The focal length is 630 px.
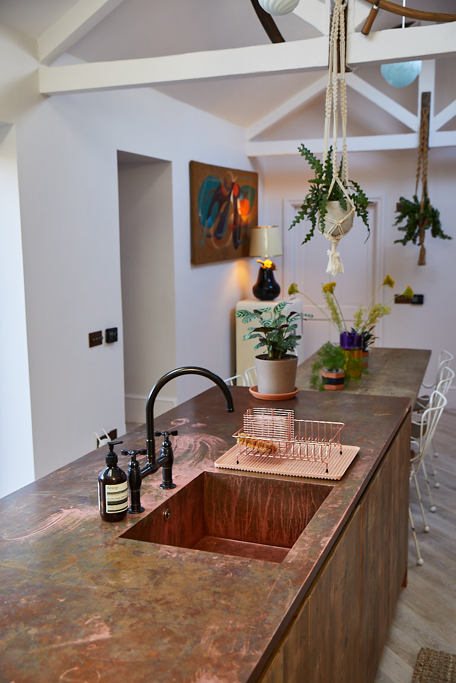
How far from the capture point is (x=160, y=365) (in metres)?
5.09

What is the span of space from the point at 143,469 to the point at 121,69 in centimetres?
227

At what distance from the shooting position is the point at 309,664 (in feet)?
4.59

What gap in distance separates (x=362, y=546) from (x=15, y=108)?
266 cm

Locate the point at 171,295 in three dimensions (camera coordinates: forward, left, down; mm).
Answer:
(4988, 445, -363)

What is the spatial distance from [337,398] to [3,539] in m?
1.67

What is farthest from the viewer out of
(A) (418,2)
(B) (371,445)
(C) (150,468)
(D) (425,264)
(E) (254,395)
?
(D) (425,264)

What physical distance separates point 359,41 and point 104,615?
2.58 meters

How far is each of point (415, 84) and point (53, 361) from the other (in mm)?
4524

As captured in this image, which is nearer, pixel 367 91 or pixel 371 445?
pixel 371 445

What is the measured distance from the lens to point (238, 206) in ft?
19.9

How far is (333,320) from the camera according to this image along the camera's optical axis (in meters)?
4.33

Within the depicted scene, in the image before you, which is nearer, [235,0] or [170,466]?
[170,466]

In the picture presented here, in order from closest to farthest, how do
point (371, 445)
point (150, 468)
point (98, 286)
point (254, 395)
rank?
1. point (150, 468)
2. point (371, 445)
3. point (254, 395)
4. point (98, 286)

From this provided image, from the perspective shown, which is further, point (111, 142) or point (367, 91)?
point (367, 91)

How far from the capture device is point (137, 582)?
132 centimetres

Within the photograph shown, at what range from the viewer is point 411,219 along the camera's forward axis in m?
6.04

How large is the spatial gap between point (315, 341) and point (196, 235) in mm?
2355

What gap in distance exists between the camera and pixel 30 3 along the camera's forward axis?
3076 mm

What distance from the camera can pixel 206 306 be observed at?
5598mm

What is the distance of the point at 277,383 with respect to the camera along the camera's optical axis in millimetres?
2838

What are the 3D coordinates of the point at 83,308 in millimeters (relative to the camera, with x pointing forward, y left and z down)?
(3828, 874, -197)

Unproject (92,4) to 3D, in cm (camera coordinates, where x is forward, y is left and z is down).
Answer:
(322, 69, -171)
